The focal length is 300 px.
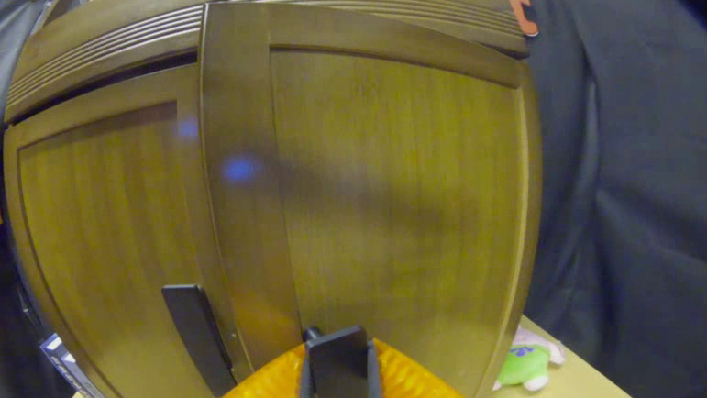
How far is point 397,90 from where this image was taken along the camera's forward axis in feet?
0.558

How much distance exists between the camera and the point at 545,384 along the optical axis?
0.378m

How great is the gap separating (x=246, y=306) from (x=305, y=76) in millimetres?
142

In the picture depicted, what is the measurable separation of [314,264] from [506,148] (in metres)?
0.190

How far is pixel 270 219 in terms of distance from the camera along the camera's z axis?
14.0 centimetres

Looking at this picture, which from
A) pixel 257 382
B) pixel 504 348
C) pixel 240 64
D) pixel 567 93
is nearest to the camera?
pixel 257 382

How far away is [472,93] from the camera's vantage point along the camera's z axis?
0.650 ft

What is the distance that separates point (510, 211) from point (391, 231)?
0.430 ft

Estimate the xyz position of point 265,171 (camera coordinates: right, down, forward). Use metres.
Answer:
(-0.042, -0.015, 0.136)

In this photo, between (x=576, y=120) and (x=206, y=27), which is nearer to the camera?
(x=206, y=27)

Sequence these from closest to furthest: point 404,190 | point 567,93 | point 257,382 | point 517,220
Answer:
point 257,382 → point 404,190 → point 517,220 → point 567,93

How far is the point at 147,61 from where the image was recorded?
0.145 meters

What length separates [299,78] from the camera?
0.142 m

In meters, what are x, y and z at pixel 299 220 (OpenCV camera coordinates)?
(-0.029, 0.013, 0.155)

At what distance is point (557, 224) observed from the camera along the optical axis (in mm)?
755

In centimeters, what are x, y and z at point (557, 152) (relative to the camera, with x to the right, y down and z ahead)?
(60.3, -16.9, 70.8)

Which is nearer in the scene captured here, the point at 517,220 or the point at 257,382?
the point at 257,382

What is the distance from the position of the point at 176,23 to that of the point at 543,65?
3.046ft

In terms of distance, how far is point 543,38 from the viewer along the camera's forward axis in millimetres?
656

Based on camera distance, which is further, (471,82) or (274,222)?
(471,82)

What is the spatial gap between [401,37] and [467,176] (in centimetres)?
12.1

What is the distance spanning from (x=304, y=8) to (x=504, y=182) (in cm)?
21.1

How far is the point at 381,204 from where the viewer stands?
7.04 inches
